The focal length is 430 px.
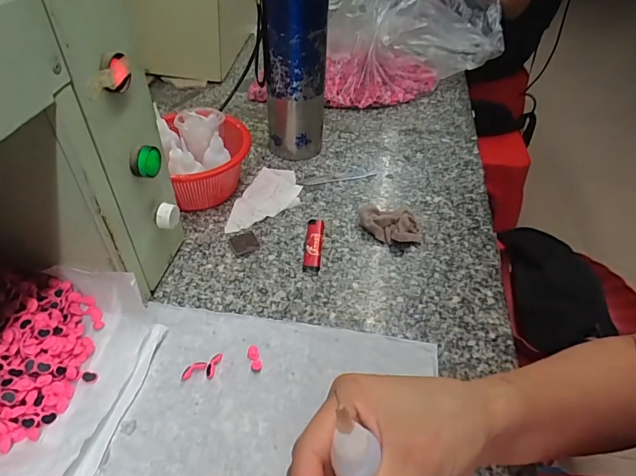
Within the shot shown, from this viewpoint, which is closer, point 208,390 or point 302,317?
point 208,390

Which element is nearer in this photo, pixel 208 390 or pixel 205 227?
pixel 208 390

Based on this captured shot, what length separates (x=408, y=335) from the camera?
421mm

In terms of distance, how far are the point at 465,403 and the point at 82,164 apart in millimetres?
292

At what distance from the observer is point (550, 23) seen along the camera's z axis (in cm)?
137.1

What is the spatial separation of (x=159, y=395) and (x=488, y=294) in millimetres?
341

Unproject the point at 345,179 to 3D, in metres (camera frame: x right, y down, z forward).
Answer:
(0.038, -0.081, 0.595)

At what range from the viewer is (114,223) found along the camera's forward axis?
1.130ft

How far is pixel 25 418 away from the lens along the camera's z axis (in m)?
0.314

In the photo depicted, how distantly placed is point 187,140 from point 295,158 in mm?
160

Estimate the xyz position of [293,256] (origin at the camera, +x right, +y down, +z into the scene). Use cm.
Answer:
(-2.9, 2.1, 48.9)

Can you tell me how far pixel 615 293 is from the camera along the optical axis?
0.751 meters

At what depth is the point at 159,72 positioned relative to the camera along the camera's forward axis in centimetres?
82.5

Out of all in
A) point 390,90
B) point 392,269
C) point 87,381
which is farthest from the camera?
point 390,90

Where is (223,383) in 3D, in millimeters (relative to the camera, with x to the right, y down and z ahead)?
(-84, 129, 374)

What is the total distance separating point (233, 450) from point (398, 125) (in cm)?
55.3

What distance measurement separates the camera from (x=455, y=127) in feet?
2.338

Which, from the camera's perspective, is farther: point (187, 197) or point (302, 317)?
point (187, 197)

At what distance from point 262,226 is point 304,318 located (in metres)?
0.143

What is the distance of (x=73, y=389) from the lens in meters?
0.336

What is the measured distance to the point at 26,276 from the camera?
1.292 ft

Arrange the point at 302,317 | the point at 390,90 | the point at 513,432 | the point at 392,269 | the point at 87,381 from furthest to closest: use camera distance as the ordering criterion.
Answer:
the point at 390,90 → the point at 392,269 → the point at 302,317 → the point at 87,381 → the point at 513,432

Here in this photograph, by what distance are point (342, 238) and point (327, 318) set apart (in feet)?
0.385
